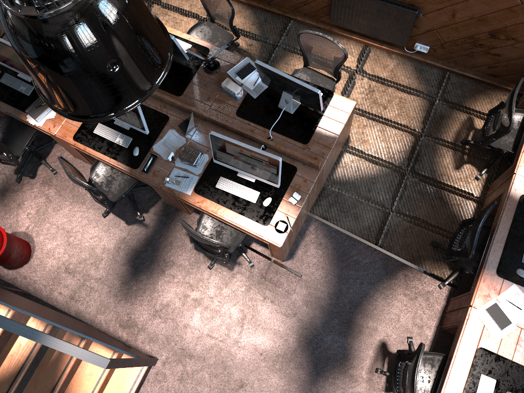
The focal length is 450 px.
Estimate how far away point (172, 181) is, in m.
4.544
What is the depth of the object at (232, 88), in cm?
485.6
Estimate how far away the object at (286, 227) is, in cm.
434.1
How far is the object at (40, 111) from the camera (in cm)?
497.3
